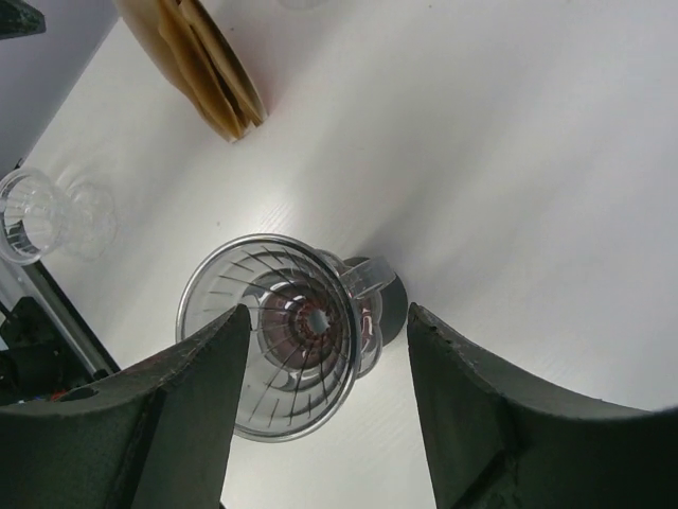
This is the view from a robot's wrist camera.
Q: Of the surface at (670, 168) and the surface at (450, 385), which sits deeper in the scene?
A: the surface at (670, 168)
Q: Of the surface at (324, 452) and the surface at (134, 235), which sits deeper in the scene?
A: the surface at (134, 235)
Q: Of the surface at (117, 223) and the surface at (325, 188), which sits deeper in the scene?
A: the surface at (117, 223)
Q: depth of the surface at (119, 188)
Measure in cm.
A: about 50.9cm
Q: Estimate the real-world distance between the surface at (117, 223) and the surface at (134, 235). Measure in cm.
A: about 3.1cm
